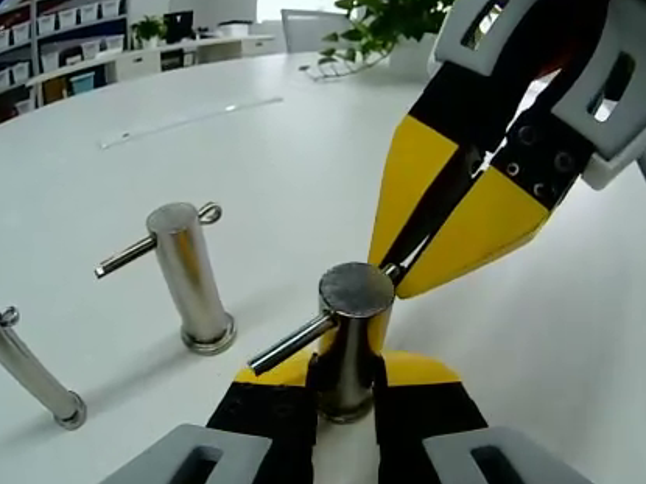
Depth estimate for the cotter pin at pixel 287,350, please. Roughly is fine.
About 0.07 m.
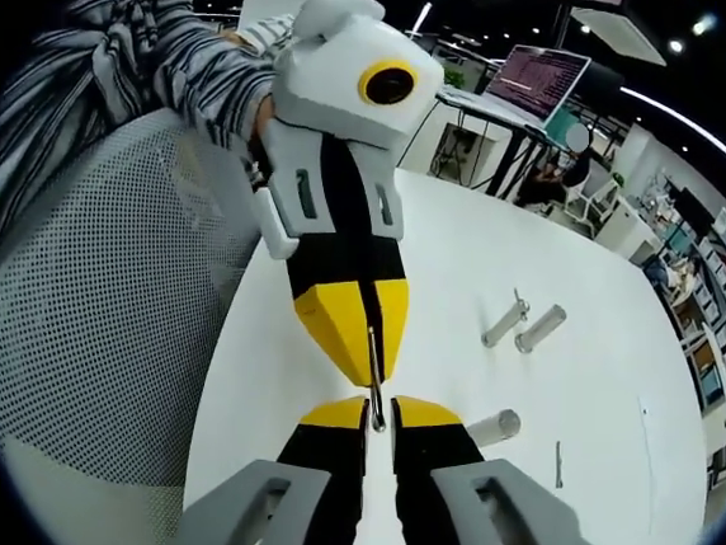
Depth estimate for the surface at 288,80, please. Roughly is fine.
About 0.09 m.
